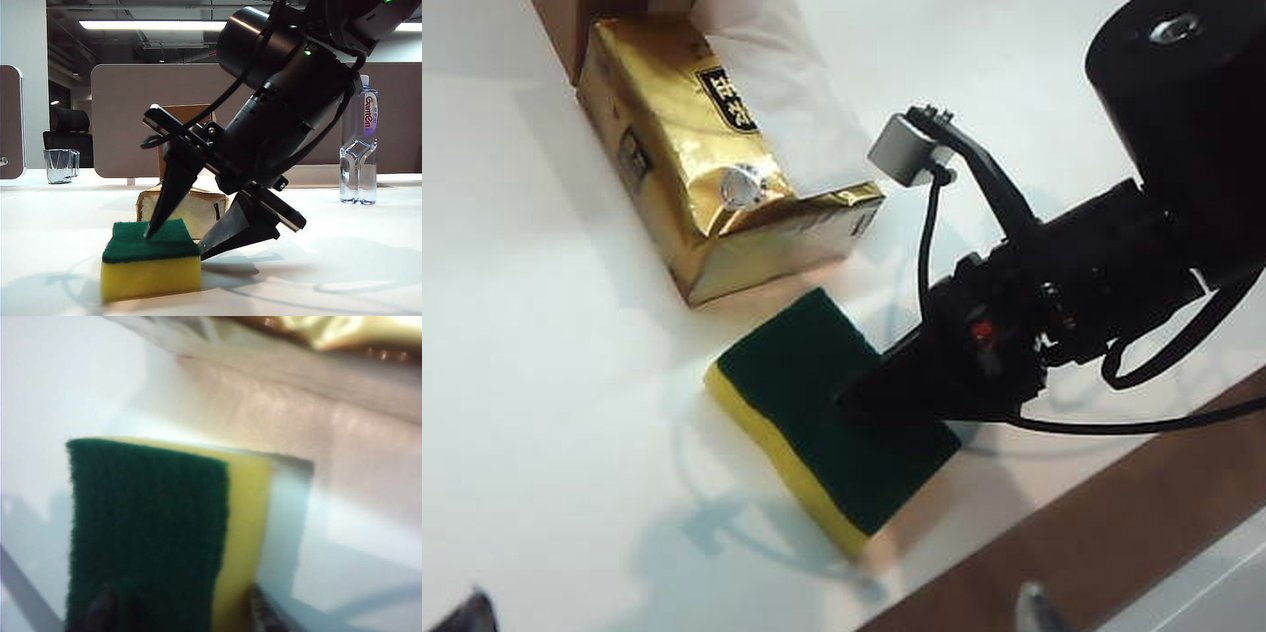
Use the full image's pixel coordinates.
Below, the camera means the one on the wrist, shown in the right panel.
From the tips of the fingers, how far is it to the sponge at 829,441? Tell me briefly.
The sponge at 829,441 sits 10.2 inches from the gripper's fingertips.
